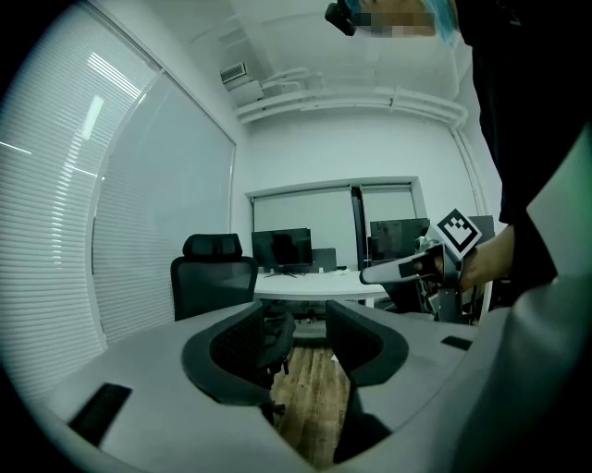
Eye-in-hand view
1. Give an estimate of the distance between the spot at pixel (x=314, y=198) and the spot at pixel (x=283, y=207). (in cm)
43 centimetres
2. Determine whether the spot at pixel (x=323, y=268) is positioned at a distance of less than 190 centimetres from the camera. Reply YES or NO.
YES
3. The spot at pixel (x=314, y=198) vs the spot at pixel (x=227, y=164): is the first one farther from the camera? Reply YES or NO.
YES
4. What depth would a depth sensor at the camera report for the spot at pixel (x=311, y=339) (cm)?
144 centimetres
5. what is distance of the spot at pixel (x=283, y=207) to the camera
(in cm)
183 centimetres
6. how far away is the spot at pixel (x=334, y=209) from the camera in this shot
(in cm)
172 centimetres
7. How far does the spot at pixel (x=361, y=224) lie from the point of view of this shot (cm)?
171 centimetres
